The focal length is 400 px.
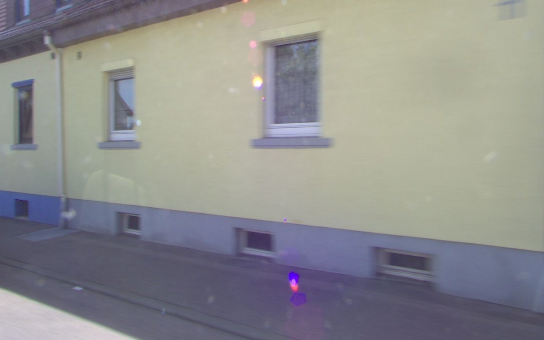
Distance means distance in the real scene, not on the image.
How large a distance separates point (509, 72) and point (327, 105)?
1.91 m

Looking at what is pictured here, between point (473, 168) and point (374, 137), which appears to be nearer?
point (473, 168)

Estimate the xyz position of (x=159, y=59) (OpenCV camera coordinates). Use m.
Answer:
(-1.82, -1.71, 6.41)

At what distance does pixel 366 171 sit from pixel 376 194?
275mm

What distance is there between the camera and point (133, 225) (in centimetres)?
728

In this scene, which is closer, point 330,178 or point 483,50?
point 483,50

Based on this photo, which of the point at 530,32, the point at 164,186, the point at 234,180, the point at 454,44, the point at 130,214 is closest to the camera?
the point at 530,32

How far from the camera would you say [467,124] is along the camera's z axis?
13.2 ft

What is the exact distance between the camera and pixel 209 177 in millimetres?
5952

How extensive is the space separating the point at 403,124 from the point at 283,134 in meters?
1.60

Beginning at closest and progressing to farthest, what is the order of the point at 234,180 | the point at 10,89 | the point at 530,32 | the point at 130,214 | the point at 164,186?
the point at 530,32 → the point at 234,180 → the point at 164,186 → the point at 130,214 → the point at 10,89

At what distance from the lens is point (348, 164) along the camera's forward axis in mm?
4740

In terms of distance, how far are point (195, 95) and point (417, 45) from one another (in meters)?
3.26

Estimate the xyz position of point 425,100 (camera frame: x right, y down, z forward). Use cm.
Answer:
(163, -71, 425)

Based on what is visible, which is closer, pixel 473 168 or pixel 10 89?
pixel 473 168

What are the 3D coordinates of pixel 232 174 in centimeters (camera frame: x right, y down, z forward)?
(-56, 5, 571)

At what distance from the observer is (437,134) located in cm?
419

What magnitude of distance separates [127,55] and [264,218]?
3778 millimetres

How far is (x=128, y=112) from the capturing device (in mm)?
7299

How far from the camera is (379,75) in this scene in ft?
14.7

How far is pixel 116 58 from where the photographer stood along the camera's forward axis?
7.04 m

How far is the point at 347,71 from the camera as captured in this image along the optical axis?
4.70 m

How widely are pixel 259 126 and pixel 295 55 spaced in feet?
3.40
